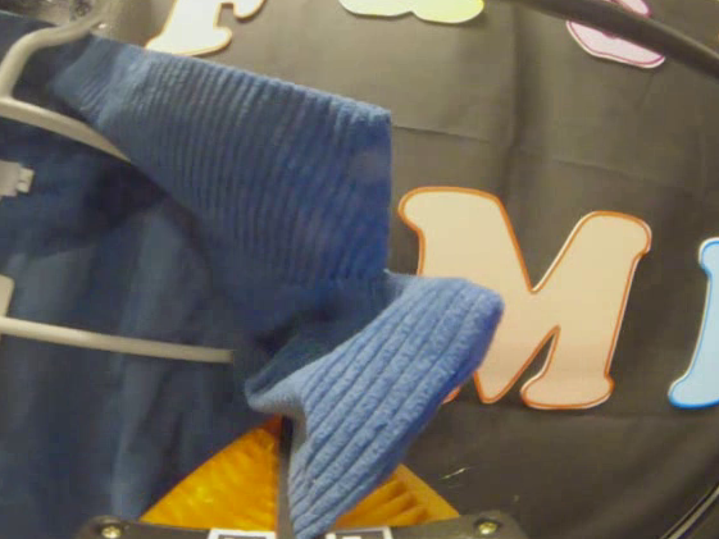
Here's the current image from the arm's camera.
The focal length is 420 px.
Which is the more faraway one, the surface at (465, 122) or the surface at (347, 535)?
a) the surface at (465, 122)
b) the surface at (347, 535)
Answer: a
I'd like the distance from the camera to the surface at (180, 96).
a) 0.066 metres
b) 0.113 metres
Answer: b
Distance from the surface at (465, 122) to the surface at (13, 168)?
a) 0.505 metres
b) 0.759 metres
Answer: a
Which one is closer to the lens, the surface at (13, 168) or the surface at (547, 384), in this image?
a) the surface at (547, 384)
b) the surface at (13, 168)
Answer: b
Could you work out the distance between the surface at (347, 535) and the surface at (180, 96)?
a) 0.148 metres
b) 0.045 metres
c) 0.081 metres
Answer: a
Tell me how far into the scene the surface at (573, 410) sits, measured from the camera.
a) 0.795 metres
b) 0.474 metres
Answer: b
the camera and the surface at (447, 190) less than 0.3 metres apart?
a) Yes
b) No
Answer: b
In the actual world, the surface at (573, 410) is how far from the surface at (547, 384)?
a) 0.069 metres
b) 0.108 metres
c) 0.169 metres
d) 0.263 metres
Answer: a
